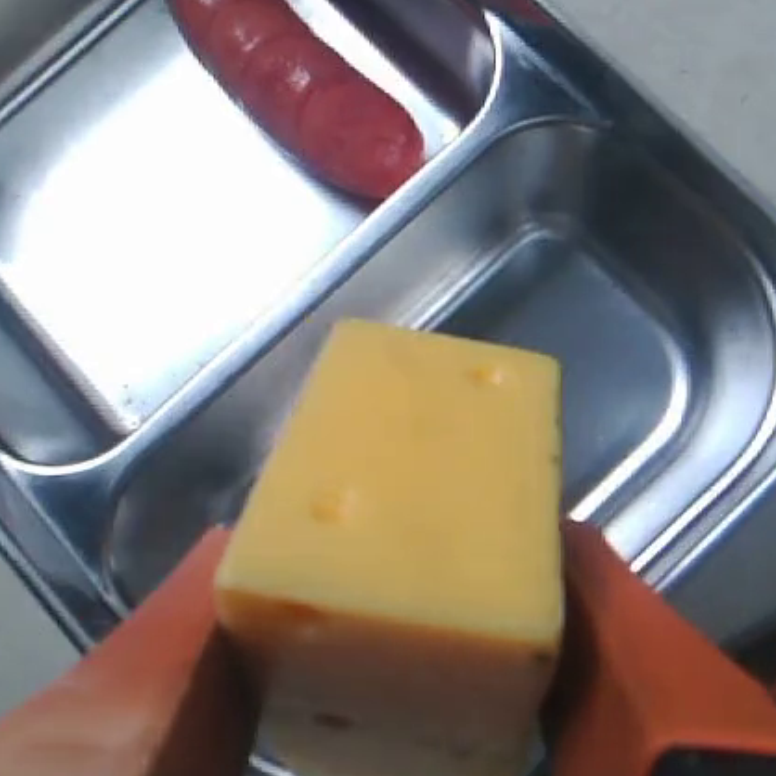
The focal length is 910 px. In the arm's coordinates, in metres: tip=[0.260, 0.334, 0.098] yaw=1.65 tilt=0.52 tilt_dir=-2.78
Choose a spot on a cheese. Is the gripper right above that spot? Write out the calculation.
Cheese: pixel (411, 476)
Going straight down, the gripper lands at: (403, 587)
Offset right in the image ~ 0.004 m
Offset up in the image ~ 0.014 m
Image right, in the arm's axes = (cos(yaw), sin(yaw)) = (cos(1.65), sin(1.65)) = (-0.079, 0.997)
Image up, in the arm's axes = (-sin(yaw), cos(yaw)) = (-0.997, -0.079)
Move = offset right * image right + offset up * image up = 0.004 * (-0.079, 0.997) + 0.014 * (-0.997, -0.079) = (-0.014, 0.003) m
New position = tip + move = (0.260, 0.334) + (-0.014, 0.003) = (0.246, 0.337) m
Length of the move = sqrt((-0.014)**2 + 0.003**2) = 0.014 m
Lined up (within 0.02 m)? 0.014 < 0.02, so yes
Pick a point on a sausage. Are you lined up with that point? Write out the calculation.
Sausage: pixel (290, 67)
Going straight down, the gripper lands at: (403, 587)
Offset right in the image ~ -0.040 m
Offset up in the image ~ 0.112 m
Image right, in the arm's axes = (cos(yaw), sin(yaw)) = (cos(1.65), sin(1.65)) = (-0.079, 0.997)
Image up, in the arm's axes = (-sin(yaw), cos(yaw)) = (-0.997, -0.079)
Move = offset right * image right + offset up * image up = -0.040 * (-0.079, 0.997) + 0.112 * (-0.997, -0.079) = (-0.109, -0.049) m
New position = tip + move = (0.260, 0.334) + (-0.109, -0.049) = (0.151, 0.285) m
Length of the move = sqrt((-0.109)**2 + (-0.049)**2) = 0.120 m
Lined up (within 0.02 m)? 0.120 >= 0.02, so no
